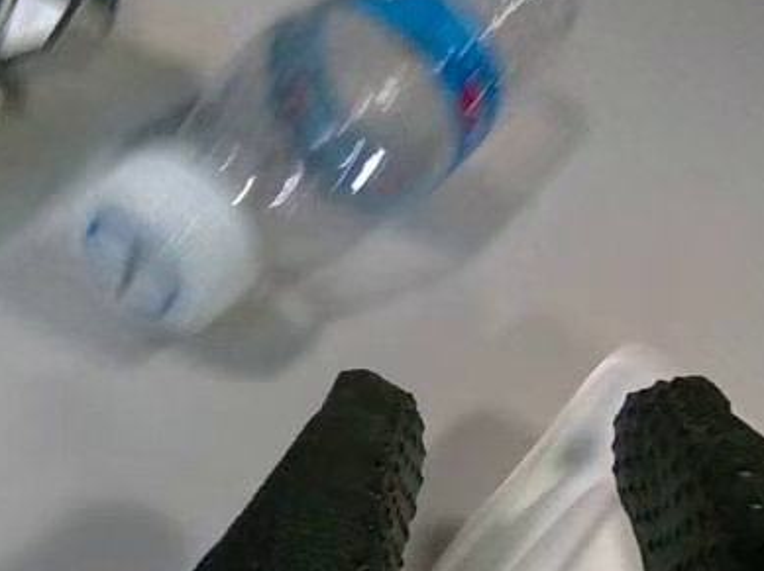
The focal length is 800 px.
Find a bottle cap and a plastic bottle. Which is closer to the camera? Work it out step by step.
Bottle cap: at (169, 252), depth ~ 14.4 cm
Plastic bottle: at (360, 101), depth ~ 16.8 cm
Compare the depths: 14.4 < 16.8
Answer: bottle cap
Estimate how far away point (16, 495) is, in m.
0.142
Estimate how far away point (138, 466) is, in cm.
15.3
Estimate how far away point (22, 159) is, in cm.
18.5
